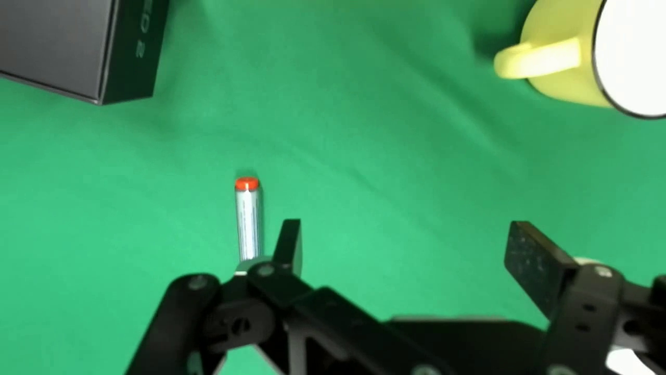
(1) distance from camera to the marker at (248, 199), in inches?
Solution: Approximately 11.7 in.
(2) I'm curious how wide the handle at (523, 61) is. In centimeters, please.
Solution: Approximately 1.7 cm.
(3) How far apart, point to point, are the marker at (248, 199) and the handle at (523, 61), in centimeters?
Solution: Approximately 21.1 cm.
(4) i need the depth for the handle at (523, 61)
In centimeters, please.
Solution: Approximately 23.0 cm.
